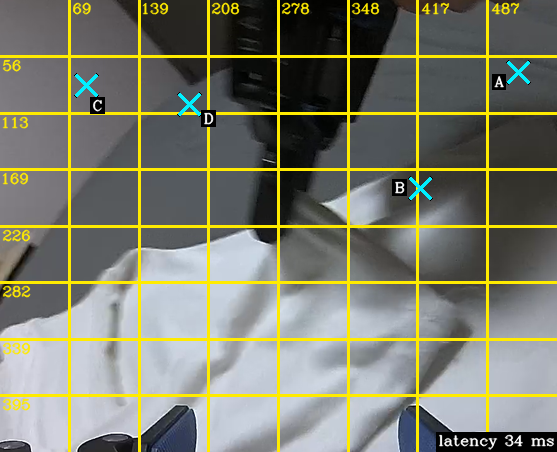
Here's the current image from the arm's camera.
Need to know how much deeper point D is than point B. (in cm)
49.3
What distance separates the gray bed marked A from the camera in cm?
26.7
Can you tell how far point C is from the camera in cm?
221.0
